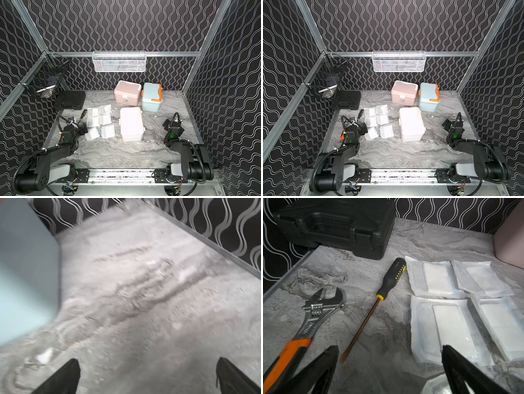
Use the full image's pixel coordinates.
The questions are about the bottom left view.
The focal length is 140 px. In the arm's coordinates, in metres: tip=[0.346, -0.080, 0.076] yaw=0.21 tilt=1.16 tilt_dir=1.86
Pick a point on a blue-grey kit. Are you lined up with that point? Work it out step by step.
Blue-grey kit: pixel (0, 284)
Spot straight below the gripper: (162, 382)
Gap right in the image ~ -0.161 m
Gap up in the image ~ 0.075 m
Image right, in the arm's axes = (cos(yaw), sin(yaw)) = (cos(0.21), sin(0.21)) = (0.978, 0.208)
Image up, in the arm's axes = (-sin(yaw), cos(yaw)) = (-0.208, 0.978)
Move = gap right * image right + gap up * image up = -0.161 * (0.978, 0.208) + 0.075 * (-0.208, 0.978) = (-0.173, 0.040) m
Target = tip + move = (0.346, -0.080) + (-0.173, 0.040) = (0.173, -0.040) m
Length of the move = sqrt((-0.173)**2 + 0.040**2) = 0.178 m
Lined up (within 0.02 m)? 0.178 >= 0.02, so no
